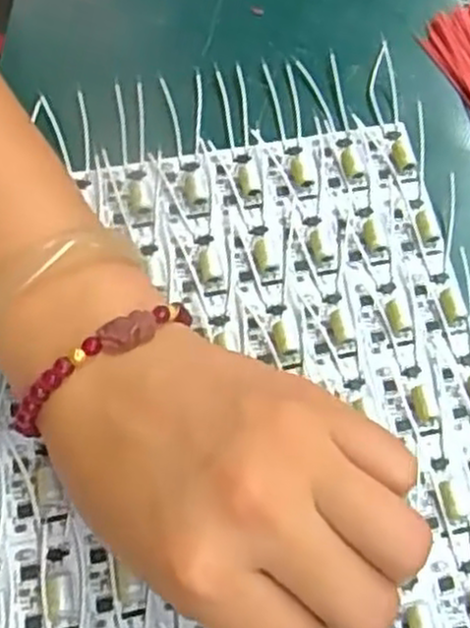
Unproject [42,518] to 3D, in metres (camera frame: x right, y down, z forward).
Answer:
(-0.064, 0.069, 0.275)

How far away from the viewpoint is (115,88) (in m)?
0.336

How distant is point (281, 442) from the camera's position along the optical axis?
0.691 ft

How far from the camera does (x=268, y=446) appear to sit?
20.9cm

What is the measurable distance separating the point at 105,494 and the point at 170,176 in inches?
5.71

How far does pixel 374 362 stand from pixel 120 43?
188 mm

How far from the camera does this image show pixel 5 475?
0.919 ft

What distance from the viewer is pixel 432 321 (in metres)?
0.294

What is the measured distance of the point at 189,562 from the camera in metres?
0.199

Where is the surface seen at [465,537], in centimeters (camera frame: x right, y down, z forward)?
(8.1, 7.8, 26.6)

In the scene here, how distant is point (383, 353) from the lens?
0.954 feet

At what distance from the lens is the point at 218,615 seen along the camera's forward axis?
0.204 metres

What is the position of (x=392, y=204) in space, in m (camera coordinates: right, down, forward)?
(0.067, -0.047, 0.314)

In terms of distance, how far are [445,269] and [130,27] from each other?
187 mm

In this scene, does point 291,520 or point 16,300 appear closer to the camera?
point 291,520

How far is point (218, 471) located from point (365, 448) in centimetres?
4.4

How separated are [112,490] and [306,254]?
0.127 m

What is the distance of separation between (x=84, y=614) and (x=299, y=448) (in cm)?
10.4

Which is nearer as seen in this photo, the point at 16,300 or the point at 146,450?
the point at 146,450

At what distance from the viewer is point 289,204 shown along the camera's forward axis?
12.37 inches
